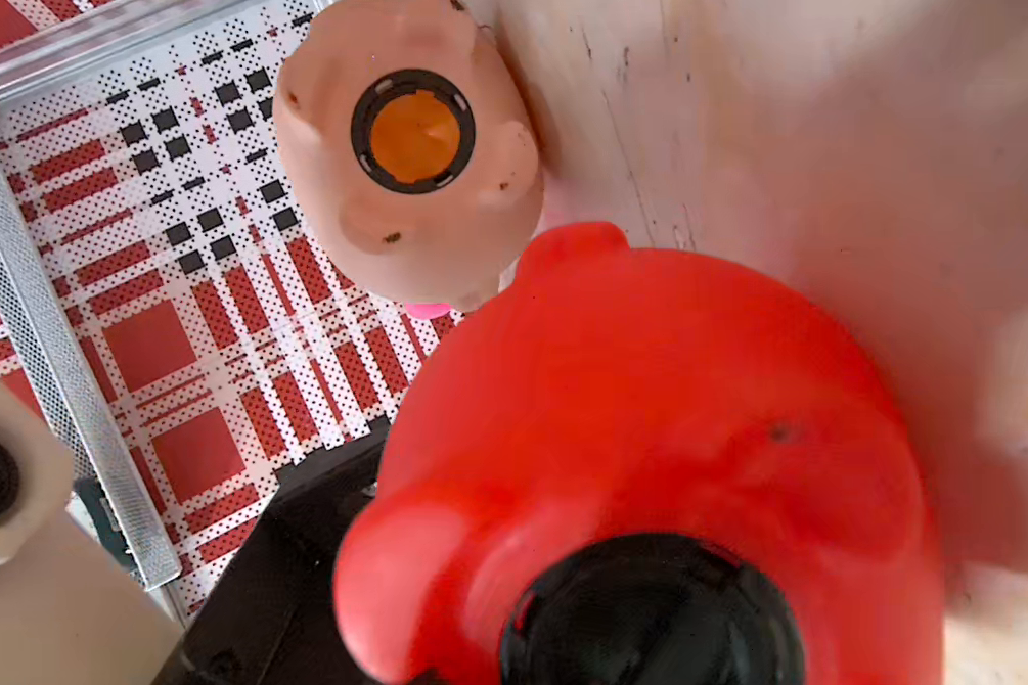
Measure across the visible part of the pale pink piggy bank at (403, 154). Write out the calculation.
Real span ≈ 9.3 cm
Edges: (294, 195), (525, 110)
Apparent span = √((525 − 294)² + (195 − 110)²) = 246 px
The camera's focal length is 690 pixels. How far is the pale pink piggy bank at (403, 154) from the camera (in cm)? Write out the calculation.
Distance = focal length × real span ÷ apparent span = 690 × 9.3 ÷ 246 = 26.1 cm
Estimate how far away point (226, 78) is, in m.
0.746
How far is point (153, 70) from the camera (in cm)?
73.7
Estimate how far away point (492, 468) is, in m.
0.091
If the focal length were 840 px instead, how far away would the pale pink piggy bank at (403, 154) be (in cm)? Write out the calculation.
Distance = focal length × real span ÷ apparent span = 840 × 9.3 ÷ 246 = 31.8 cm
